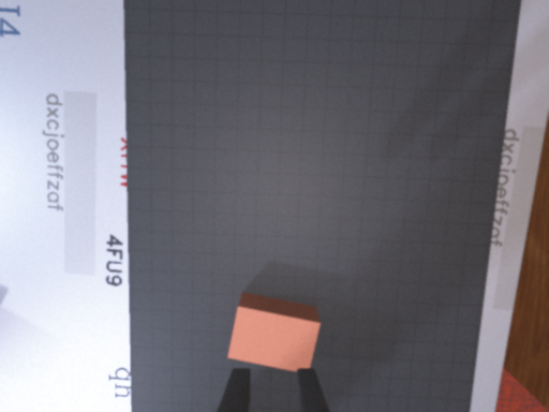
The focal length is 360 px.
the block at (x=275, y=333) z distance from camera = 20.8 cm
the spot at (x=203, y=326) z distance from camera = 23.3 cm
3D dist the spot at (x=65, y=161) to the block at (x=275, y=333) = 16.3 cm
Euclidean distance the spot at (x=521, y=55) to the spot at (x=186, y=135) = 20.0 cm
